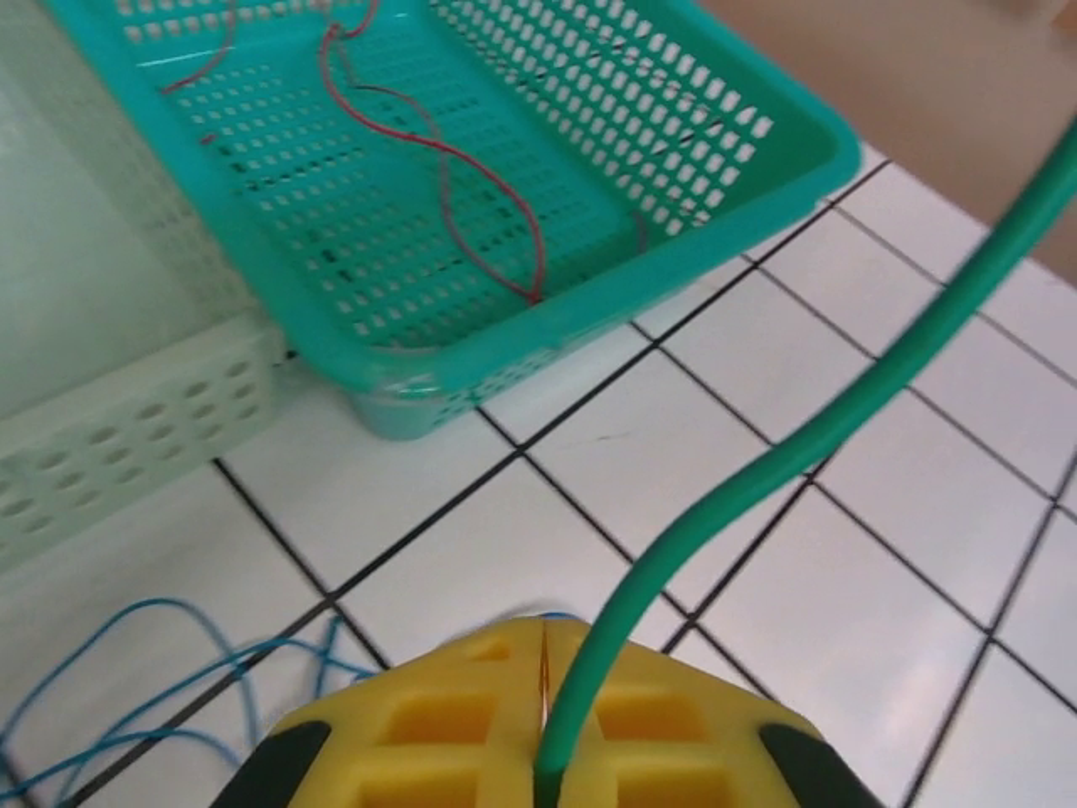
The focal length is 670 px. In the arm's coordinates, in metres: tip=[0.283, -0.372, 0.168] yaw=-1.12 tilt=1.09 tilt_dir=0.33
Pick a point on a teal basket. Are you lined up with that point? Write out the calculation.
Teal basket: pixel (660, 147)
Where the gripper would land if it went straight down: (545, 650)
Gap right in the image ≈ 0.089 m
Gap up in the image ≈ 0.296 m
Image right, in the arm's axes = (cos(yaw), sin(yaw)) = (cos(-1.12), sin(-1.12)) = (0.436, -0.900)
Image up, in the arm's axes = (-sin(yaw), cos(yaw)) = (0.900, 0.436)
Move = gap right * image right + gap up * image up = 0.089 * (0.436, -0.900) + 0.296 * (0.900, 0.436) = (0.305, 0.049) m
Target = tip + move = (0.283, -0.372) + (0.305, 0.049) = (0.588, -0.323) m
Length of the move = sqrt(0.305^2 + 0.049^2) = 0.309 m
Lined up (within 0.02 m)? 0.309 >= 0.02, so no
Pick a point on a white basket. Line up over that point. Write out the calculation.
White basket: pixel (98, 320)
Where the gripper would land if it went straight down: (545, 650)
Gap right in the image ≈ -0.160 m
Gap up in the image ≈ 0.165 m
Image right, in the arm's axes = (cos(yaw), sin(yaw)) = (cos(-1.12), sin(-1.12)) = (0.436, -0.900)
Image up, in the arm's axes = (-sin(yaw), cos(yaw)) = (0.900, 0.436)
Move = gap right * image right + gap up * image up = -0.160 * (0.436, -0.900) + 0.165 * (0.900, 0.436) = (0.079, 0.216) m
Target = tip + move = (0.283, -0.372) + (0.079, 0.216) = (0.362, -0.156) m
Length of the move = sqrt(0.079^2 + 0.216^2) = 0.230 m
Lined up before the move (within 0.02 m)? 0.230 >= 0.02, so no
